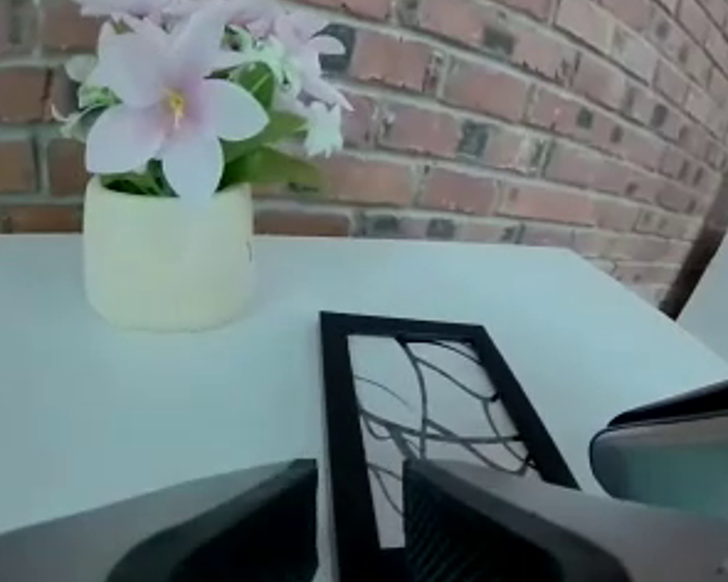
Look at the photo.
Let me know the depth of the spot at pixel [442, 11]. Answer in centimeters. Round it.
Approximately 29 centimeters.

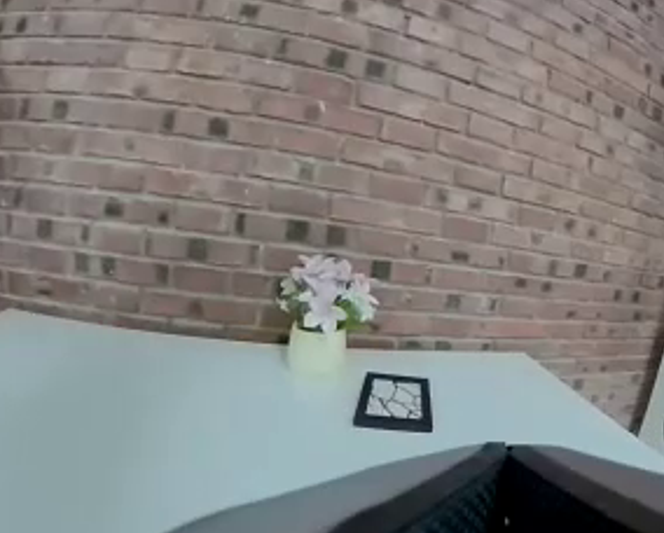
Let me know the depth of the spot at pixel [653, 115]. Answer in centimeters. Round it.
Approximately 68 centimeters.

